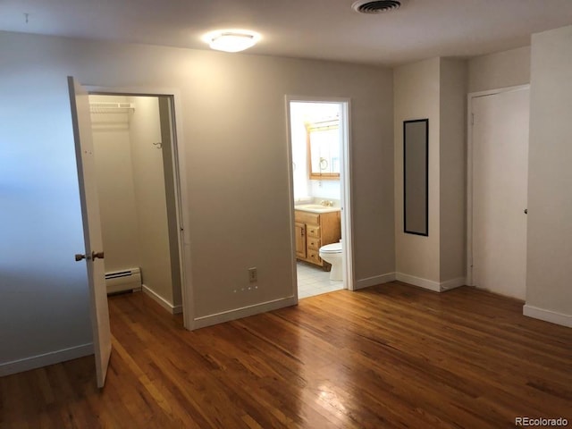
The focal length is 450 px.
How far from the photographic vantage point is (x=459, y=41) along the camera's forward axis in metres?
3.74

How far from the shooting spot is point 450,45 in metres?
3.86

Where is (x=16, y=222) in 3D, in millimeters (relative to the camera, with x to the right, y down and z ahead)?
(-1841, 58, 3092)

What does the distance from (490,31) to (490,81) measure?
101 cm

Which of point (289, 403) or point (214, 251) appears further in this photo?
point (214, 251)

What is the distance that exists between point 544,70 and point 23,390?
14.5 feet

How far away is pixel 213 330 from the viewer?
3.83 meters

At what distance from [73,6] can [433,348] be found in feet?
10.6

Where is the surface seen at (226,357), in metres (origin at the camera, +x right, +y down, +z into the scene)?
(-0.43, 1.04, 3.31)

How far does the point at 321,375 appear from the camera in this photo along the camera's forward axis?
2.96 metres

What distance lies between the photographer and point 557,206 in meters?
3.59

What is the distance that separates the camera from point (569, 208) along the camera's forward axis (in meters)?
3.52

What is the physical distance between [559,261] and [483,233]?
102cm

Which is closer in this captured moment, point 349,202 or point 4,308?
point 4,308

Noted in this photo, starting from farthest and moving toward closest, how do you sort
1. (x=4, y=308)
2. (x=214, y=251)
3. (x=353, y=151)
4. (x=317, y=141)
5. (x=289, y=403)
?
(x=317, y=141), (x=353, y=151), (x=214, y=251), (x=4, y=308), (x=289, y=403)

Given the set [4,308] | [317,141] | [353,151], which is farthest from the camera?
[317,141]

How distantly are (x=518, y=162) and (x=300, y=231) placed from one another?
2.76 m

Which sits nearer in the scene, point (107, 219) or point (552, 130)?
point (552, 130)

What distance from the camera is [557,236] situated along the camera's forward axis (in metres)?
3.61

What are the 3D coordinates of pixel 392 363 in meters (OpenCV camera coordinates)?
(0.73, 1.02, 3.10)

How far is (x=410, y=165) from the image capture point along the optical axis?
4.78 m

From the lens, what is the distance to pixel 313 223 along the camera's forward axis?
5734 mm

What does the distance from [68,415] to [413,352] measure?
7.47 feet
